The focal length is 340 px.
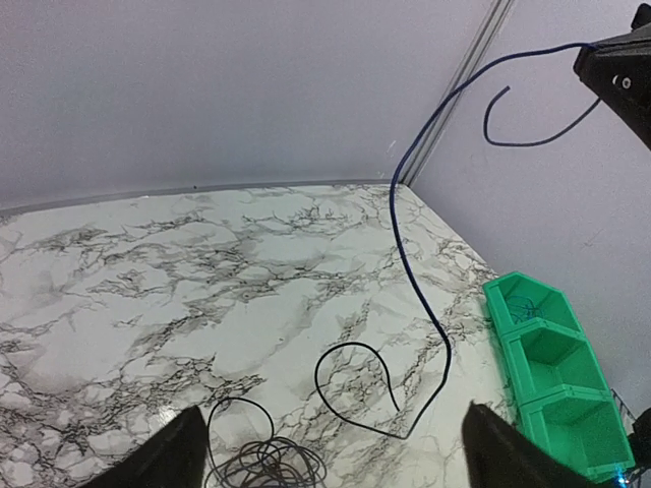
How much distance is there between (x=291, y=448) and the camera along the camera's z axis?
0.918ft

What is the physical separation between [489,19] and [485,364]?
28.18 inches

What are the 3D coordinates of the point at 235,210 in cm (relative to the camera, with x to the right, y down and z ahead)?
(-14.7, -6.1, 51.1)

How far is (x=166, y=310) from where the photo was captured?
0.339 metres

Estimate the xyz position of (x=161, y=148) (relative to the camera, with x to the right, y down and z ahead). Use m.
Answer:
(-0.252, -0.151, 0.450)

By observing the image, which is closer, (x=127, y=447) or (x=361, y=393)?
(x=127, y=447)

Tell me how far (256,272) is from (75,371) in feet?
0.818

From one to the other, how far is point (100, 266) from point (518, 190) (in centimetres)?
76.7

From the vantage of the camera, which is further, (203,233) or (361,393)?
(203,233)

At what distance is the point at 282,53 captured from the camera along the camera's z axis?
450mm

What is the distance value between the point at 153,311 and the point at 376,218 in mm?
443

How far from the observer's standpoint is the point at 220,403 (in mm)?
289

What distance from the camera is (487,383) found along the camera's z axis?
42.7 cm

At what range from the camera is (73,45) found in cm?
27.3

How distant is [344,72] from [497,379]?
1.812 feet

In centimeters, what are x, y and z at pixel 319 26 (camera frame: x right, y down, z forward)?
(-1.8, -34.1, 44.7)

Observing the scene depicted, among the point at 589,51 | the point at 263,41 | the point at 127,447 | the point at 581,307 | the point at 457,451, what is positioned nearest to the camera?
the point at 589,51

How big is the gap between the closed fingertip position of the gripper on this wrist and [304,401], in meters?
0.253

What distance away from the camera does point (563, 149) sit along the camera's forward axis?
22.59 inches

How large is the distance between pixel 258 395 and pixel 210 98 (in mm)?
397

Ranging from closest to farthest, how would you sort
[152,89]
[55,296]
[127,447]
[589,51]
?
[589,51], [127,447], [55,296], [152,89]

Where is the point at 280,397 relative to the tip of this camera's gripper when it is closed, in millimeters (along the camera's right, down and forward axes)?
(-52, 91, 224)

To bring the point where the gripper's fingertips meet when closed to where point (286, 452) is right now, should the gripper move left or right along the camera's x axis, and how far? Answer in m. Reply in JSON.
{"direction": "left", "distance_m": 0.042}

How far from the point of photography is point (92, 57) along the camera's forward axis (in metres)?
0.298

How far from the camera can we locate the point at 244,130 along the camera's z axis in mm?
516

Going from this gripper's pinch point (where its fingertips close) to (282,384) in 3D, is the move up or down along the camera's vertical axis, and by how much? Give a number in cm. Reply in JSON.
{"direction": "down", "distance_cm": 8.3}

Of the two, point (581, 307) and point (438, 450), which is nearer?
point (438, 450)
